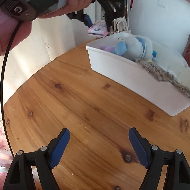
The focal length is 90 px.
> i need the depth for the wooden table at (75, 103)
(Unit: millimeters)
214 mm.
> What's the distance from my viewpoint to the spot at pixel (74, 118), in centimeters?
19.2 cm.
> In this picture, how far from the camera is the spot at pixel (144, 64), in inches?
5.6 in.
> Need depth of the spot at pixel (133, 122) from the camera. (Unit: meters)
0.178 m.
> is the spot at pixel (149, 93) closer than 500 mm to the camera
Yes.
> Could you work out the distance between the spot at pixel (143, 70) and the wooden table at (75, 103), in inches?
6.5 in.
